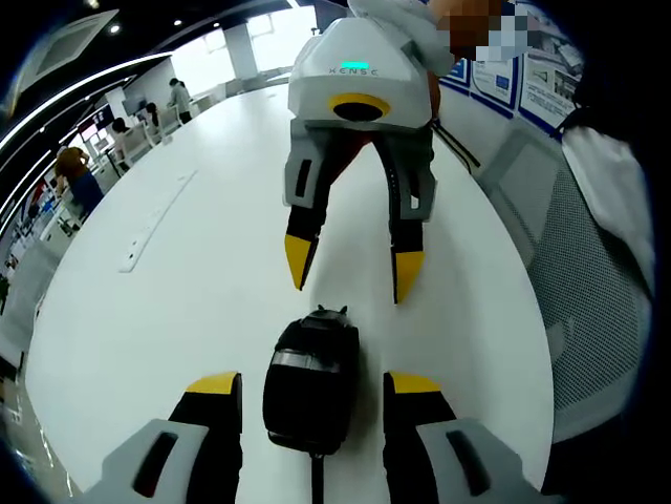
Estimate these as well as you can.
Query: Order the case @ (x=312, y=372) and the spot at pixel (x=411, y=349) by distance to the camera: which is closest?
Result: case @ (x=312, y=372)
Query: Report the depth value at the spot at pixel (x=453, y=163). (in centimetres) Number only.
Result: 34.5
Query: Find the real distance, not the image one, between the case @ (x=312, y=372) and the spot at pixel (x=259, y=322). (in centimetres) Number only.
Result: 12.0
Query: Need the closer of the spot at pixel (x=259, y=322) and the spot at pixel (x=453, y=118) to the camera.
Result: spot at pixel (x=259, y=322)
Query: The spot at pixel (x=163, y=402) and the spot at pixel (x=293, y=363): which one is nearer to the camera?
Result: spot at pixel (x=293, y=363)
